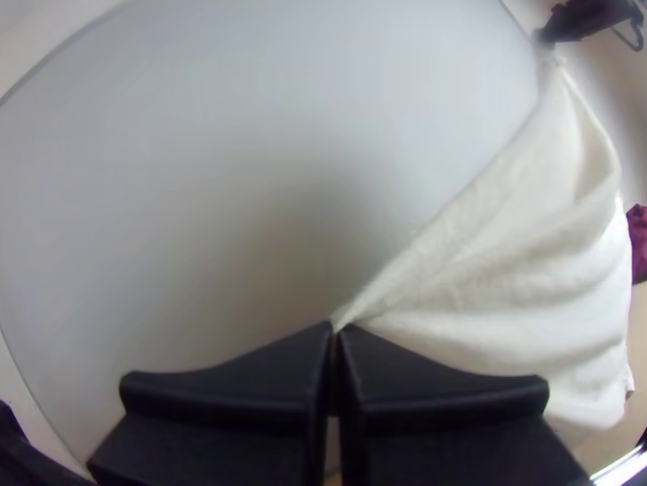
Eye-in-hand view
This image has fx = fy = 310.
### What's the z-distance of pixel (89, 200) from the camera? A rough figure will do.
The scene depth at pixel (89, 200) is 502 mm.

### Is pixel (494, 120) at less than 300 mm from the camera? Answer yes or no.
no

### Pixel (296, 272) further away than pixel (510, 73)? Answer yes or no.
no

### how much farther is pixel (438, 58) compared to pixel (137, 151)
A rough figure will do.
Taking pixel (137, 151) as the reference, pixel (438, 58) is farther away by 143 mm.

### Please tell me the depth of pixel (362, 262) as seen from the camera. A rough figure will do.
The depth of pixel (362, 262) is 602 mm.

